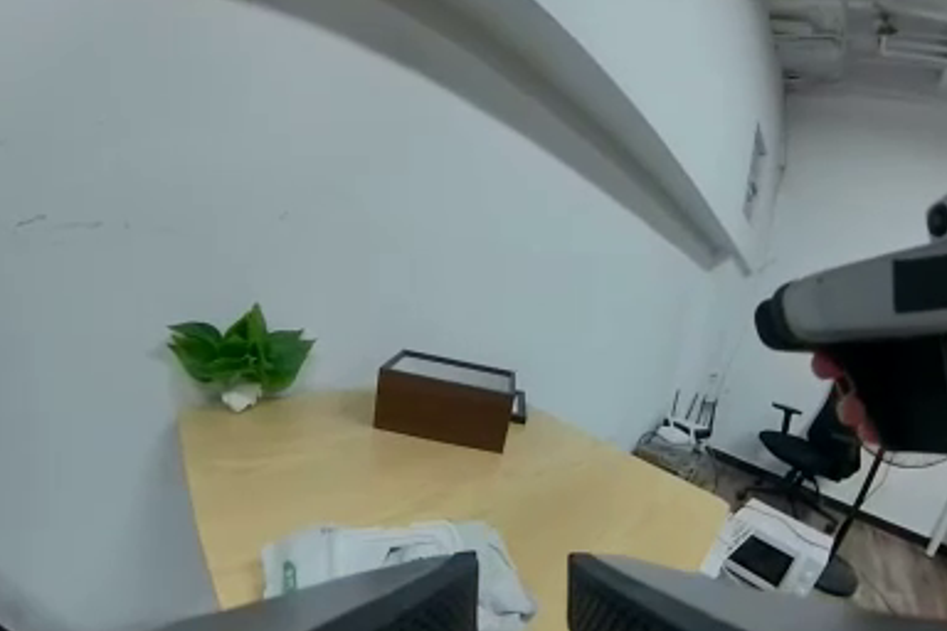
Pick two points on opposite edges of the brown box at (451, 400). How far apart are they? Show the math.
Real size ≈ 20.1 cm
Edges: (378, 386), (511, 413)
Apparent size = √((511 − 378)² + (413 − 386)²) = 136 px
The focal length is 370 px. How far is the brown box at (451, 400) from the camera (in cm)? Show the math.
Depth = focal length × real size ÷ apparent size = 370 × 20.1 ÷ 136 = 54.7 cm
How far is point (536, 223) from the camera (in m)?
0.914
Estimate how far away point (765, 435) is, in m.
2.253
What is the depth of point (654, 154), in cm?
106.9
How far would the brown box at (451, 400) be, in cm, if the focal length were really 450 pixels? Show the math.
Depth = focal length × real size ÷ apparent size = 450 × 20.1 ÷ 136 = 66.5 cm
